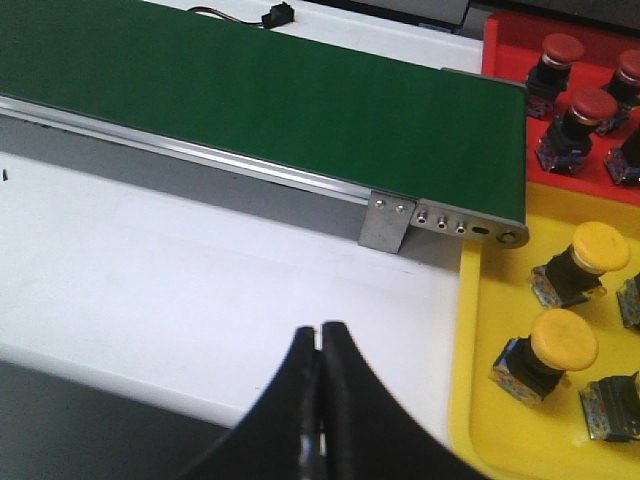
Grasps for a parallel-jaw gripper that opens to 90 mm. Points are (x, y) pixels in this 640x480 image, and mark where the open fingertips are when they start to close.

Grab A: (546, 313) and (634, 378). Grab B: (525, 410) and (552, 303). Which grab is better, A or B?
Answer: B

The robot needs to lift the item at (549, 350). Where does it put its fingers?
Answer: [[508, 318], [581, 396]]

